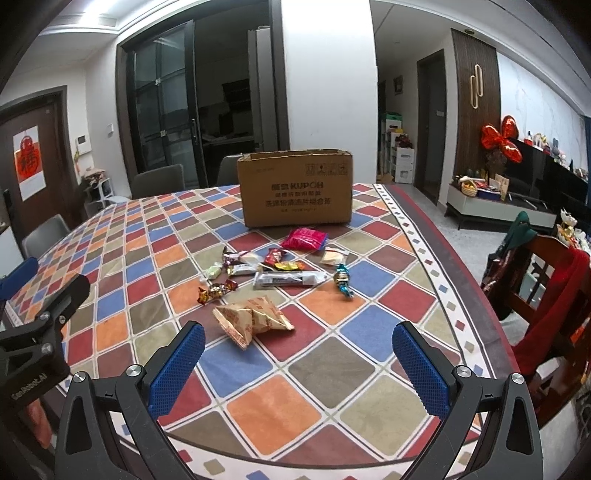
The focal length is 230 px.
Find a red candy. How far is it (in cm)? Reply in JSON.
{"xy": [302, 239], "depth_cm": 39.8}
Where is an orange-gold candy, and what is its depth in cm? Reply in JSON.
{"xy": [216, 290], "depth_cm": 30.2}
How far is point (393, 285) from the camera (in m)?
0.312
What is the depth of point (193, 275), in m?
0.357
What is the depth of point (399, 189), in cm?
68.6
